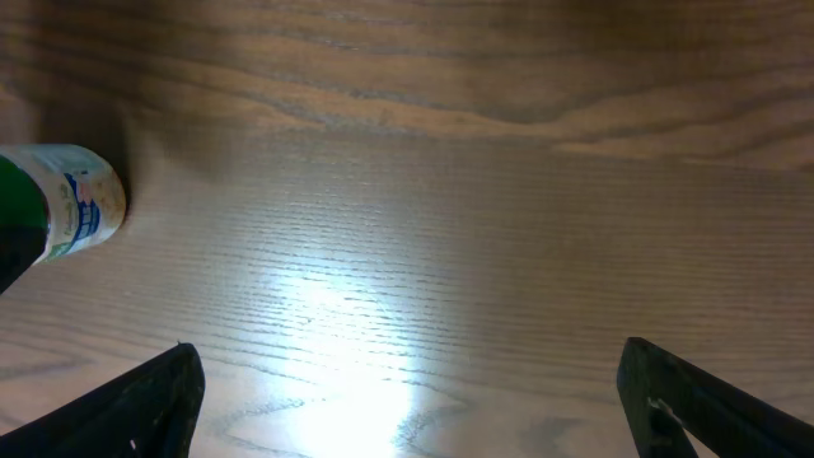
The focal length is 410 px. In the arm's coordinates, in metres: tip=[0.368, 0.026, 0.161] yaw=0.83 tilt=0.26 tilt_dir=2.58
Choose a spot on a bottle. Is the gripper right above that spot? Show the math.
Bottle: pixel (64, 202)
Where the gripper would land: (418, 236)
Offset right in the image: about -0.186 m
Offset up in the image: about 0.026 m
Image right, in the arm's axes = (cos(yaw), sin(yaw)) = (cos(0.83), sin(0.83)) = (0.675, 0.738)
Image up, in the arm's axes = (-sin(yaw), cos(yaw)) = (-0.738, 0.675)
Move = offset right * image right + offset up * image up = -0.186 * (0.675, 0.738) + 0.026 * (-0.738, 0.675) = (-0.145, -0.120) m
Goal = tip + move = (0.368, 0.026) + (-0.145, -0.120) = (0.223, -0.094) m
Length of the move = sqrt((-0.145)^2 + (-0.120)^2) = 0.188 m
Lined up (within 0.02 m)? 0.188 >= 0.02, so no
